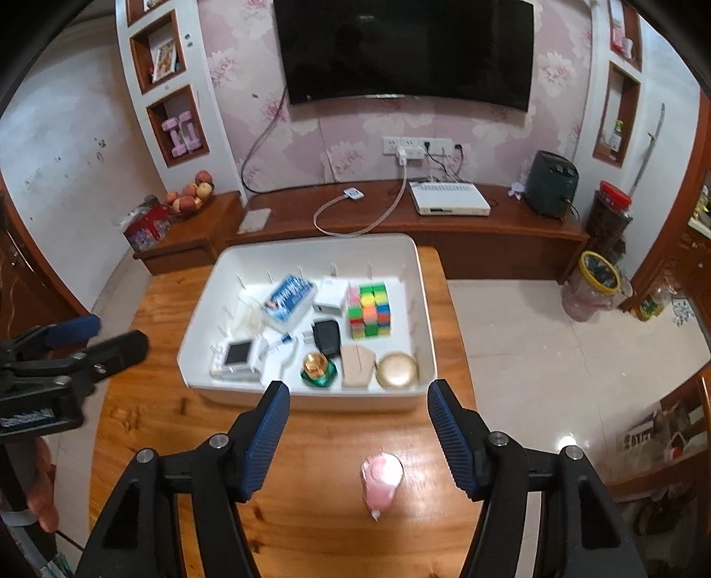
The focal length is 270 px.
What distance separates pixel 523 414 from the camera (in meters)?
0.87

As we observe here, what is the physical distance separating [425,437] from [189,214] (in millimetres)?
1297

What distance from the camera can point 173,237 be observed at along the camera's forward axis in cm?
94.1

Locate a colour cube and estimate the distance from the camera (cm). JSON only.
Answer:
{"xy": [370, 310], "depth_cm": 34.7}

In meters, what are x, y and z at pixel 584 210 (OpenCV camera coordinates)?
(1.266, -0.583, 1.073)

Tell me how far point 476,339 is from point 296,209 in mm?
966

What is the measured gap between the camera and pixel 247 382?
34.9 cm

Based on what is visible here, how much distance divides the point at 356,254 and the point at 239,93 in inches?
43.58

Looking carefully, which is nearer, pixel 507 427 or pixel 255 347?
pixel 255 347

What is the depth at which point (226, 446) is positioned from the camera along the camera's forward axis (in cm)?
7.1

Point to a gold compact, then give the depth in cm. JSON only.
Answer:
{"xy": [397, 370], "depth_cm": 33.4}

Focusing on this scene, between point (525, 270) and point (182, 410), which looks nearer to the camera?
point (182, 410)

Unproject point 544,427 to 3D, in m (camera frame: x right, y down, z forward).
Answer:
(0.713, 0.436, 0.820)

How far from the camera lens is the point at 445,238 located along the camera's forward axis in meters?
1.05

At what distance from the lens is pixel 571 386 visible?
35.27 inches

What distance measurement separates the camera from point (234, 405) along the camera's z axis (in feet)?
1.09

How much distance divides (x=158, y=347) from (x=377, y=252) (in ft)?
1.38

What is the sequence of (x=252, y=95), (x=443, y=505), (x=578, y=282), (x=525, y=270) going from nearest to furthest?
(x=443, y=505) → (x=252, y=95) → (x=578, y=282) → (x=525, y=270)

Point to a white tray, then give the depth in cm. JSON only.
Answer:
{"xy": [425, 311], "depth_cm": 31.0}

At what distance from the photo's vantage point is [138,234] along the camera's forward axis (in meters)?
0.84
